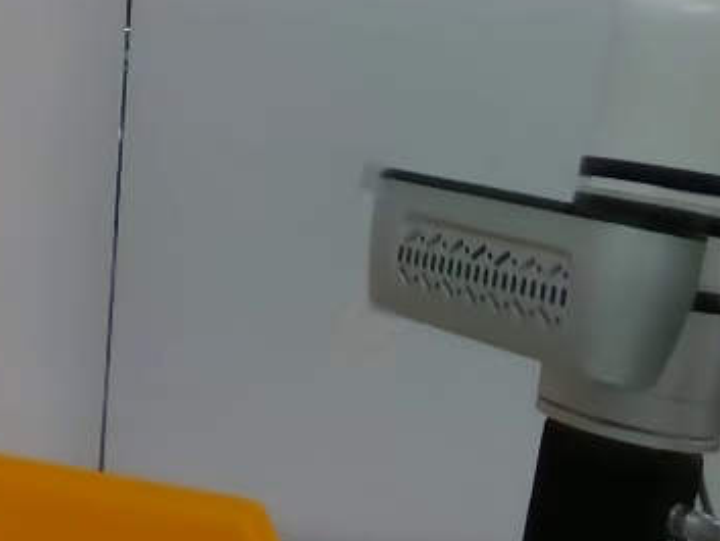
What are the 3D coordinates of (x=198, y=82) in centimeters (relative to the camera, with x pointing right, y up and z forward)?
(-11.5, 13.4, 87.6)

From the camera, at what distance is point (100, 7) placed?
0.844 metres

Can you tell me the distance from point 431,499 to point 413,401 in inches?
2.62

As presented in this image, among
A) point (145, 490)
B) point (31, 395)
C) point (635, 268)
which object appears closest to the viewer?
point (635, 268)

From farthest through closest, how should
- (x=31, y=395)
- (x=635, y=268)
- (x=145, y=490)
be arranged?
1. (x=31, y=395)
2. (x=145, y=490)
3. (x=635, y=268)

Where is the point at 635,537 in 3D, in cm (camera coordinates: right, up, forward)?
(8.9, -8.7, 42.4)

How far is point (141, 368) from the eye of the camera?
2.944 feet

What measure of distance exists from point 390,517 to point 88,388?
9.04 inches

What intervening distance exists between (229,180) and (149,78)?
0.314 feet

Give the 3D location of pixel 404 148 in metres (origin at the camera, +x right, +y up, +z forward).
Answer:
(0.031, 0.084, 0.849)

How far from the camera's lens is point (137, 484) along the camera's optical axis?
54.5 centimetres

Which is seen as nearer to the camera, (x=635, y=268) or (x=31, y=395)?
(x=635, y=268)

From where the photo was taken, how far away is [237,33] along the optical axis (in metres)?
0.868

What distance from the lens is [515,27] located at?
83.0 centimetres

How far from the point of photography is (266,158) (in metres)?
0.869

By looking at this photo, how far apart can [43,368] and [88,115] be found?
0.175 meters

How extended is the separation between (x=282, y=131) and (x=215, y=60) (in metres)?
0.072

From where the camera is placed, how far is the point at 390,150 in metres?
0.851

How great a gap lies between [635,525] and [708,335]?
6.9cm

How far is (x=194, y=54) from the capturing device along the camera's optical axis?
87.5cm

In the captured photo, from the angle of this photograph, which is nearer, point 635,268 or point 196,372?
point 635,268

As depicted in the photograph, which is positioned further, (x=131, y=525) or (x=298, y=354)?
(x=298, y=354)

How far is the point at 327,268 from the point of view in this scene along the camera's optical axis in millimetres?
864
